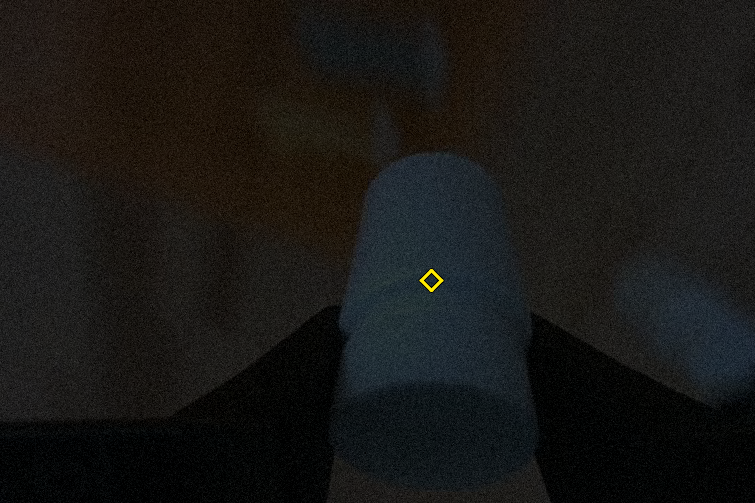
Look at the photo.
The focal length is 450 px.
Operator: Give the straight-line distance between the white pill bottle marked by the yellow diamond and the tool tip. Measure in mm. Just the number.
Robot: 28
